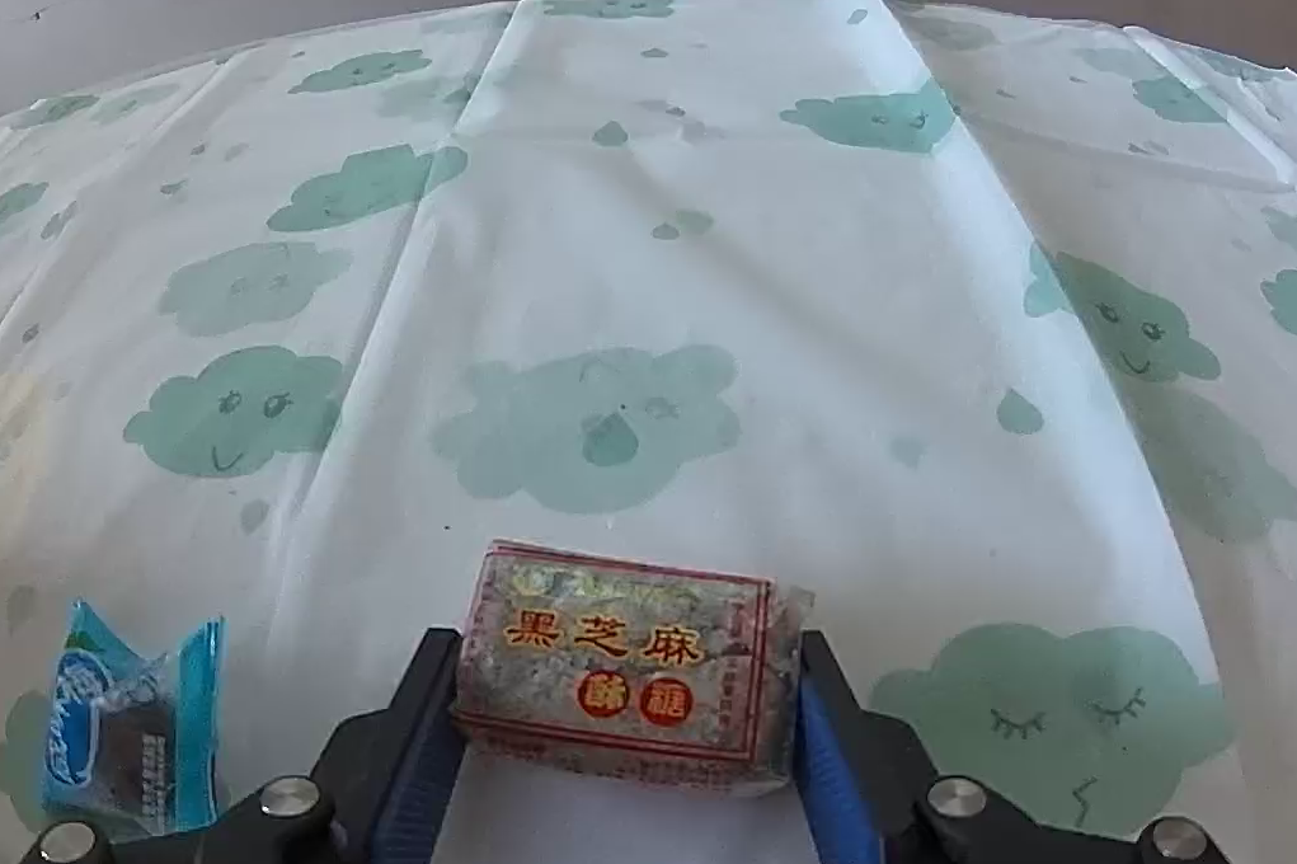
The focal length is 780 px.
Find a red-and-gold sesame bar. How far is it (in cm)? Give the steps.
Location: (630, 667)
Edge pixels: (463, 645), (791, 692)
Size in pixels = √((791 - 463)² + (692 - 645)²) = 331 px
True size ≈ 4.7 cm
Depth = focal length × true size / size in pixels = 780 × 4.7 / 331 = 11.1 cm
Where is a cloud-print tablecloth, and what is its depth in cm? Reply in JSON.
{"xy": [764, 273], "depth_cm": 19.6}
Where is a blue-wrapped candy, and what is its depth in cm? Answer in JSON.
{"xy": [135, 724], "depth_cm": 10.4}
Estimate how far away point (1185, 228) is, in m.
0.205
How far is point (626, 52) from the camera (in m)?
0.298
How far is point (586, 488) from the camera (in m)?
0.157
